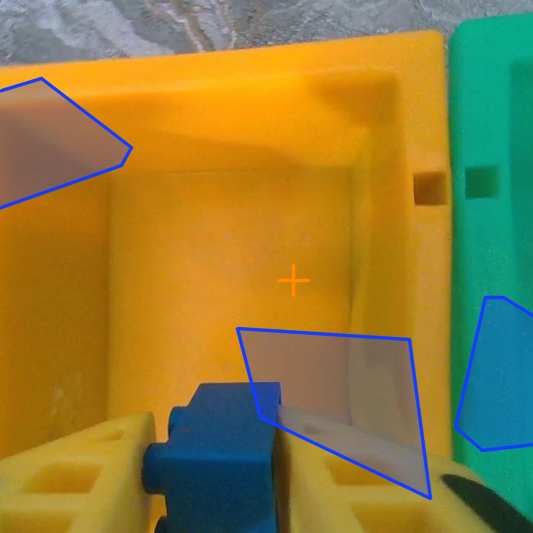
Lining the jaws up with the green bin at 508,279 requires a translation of 0.06 meters to the right and 0.03 meters up.
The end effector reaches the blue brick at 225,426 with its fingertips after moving 0.00 meters to the right, 0.01 meters up and 0.01 meters back.
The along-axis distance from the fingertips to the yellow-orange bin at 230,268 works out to 0.09 meters.
